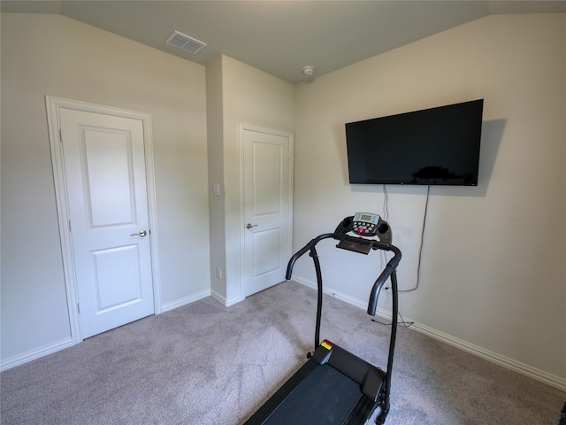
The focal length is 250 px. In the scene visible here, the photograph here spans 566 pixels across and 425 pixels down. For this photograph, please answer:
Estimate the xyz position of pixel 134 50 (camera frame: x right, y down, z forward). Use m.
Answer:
(-1.38, -1.51, 2.30)

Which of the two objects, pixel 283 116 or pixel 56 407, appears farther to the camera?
pixel 283 116

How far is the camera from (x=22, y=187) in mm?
1874

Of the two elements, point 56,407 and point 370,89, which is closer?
point 56,407

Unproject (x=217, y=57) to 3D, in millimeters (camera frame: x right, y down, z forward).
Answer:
(-692, -1621, 2602)

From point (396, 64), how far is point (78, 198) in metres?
3.16

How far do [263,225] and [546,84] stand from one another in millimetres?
2737

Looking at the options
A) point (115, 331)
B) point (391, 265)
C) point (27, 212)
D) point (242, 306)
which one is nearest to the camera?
point (391, 265)

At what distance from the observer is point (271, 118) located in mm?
3059

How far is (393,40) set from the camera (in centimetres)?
225

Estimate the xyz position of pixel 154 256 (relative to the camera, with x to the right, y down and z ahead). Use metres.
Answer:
(-1.36, 0.46, 2.62)

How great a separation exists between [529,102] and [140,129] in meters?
3.22

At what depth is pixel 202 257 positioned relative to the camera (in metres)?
3.02

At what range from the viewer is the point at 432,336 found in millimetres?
2338

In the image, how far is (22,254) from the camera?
1.91 m

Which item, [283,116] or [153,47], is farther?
[283,116]

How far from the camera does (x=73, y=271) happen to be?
2143 millimetres

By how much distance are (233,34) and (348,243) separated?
2.04m

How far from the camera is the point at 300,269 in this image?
351 cm

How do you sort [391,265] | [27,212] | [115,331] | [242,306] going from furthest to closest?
[242,306]
[115,331]
[27,212]
[391,265]

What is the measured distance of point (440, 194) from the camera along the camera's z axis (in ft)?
7.30

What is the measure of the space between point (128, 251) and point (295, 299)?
1911 millimetres

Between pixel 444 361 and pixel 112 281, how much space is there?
3.03m
